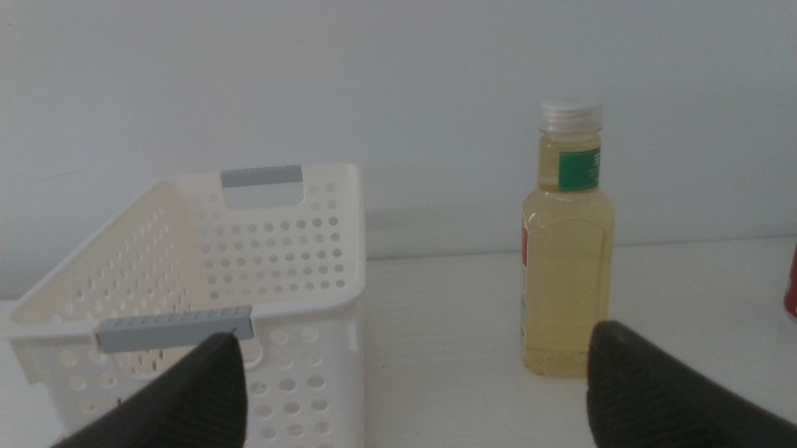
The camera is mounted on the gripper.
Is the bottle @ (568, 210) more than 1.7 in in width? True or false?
True.

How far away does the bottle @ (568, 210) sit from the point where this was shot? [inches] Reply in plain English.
The depth is 14.3 in.

